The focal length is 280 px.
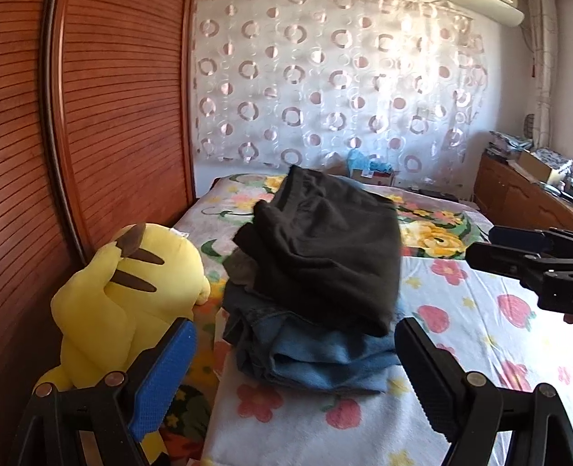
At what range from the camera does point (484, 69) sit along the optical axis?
1.425 m

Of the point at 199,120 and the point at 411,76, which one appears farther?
the point at 199,120

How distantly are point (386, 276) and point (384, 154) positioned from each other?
1.892 metres

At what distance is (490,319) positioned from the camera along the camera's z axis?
287mm

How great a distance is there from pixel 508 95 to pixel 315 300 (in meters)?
2.398

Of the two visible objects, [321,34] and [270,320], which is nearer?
[270,320]

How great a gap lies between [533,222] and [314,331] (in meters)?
1.795

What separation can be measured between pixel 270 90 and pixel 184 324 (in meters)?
1.938

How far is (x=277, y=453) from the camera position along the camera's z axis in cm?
16.8

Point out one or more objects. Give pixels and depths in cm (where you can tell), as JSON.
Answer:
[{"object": "bed", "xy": [460, 352]}, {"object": "dark folded pants", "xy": [328, 256], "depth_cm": 21.0}, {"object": "yellow plush toy", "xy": [129, 293], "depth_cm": 42.0}]

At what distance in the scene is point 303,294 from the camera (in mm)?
197

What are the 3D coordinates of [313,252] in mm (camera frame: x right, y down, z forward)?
(20, 15, 208)

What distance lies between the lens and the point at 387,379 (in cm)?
22.6

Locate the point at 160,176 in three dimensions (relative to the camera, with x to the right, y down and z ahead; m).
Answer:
(-0.447, -0.206, 0.922)

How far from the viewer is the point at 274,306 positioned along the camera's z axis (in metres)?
0.199

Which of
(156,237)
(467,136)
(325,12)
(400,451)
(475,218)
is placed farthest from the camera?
(467,136)

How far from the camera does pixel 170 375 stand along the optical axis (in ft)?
0.266

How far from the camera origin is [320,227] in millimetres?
266
